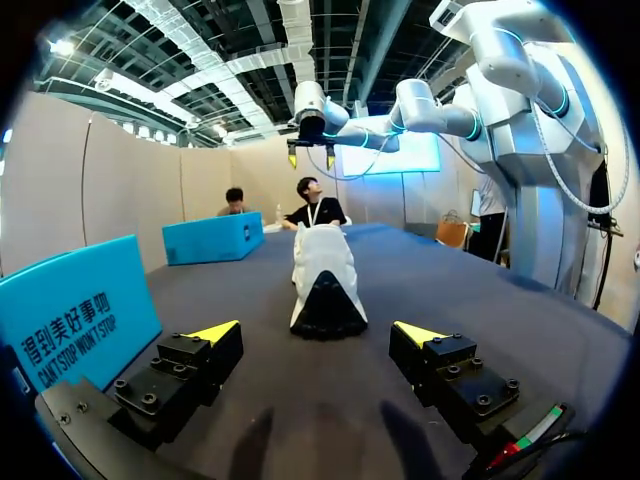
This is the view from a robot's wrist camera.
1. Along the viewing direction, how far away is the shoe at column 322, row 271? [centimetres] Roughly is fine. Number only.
21
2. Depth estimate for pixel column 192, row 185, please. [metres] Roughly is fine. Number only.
2.32
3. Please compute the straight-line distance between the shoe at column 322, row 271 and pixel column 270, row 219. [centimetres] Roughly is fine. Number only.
263
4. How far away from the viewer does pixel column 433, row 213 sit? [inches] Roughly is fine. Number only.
91
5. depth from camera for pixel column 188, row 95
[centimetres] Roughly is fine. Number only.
340
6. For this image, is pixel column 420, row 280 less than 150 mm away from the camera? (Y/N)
N.
